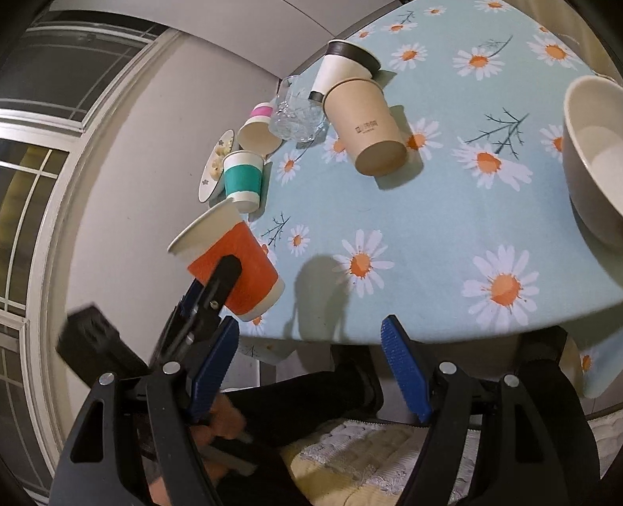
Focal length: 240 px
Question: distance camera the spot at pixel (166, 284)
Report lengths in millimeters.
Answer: 729mm

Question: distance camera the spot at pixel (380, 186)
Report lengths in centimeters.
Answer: 22.7cm

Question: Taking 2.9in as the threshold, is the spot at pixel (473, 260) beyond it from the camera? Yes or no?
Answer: Yes

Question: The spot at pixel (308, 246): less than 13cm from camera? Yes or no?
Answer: No

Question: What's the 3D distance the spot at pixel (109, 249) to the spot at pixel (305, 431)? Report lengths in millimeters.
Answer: 783mm

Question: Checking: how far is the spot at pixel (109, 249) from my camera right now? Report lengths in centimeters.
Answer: 59.7cm

